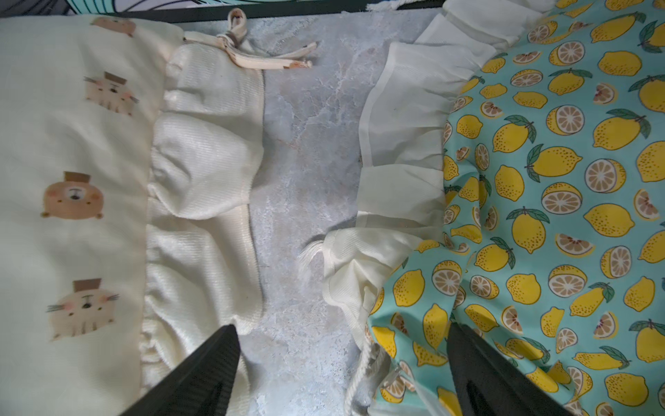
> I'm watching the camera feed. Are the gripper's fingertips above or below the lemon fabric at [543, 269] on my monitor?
below
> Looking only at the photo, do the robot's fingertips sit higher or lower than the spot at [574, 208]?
lower
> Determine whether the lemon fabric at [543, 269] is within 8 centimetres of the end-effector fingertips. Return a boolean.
false
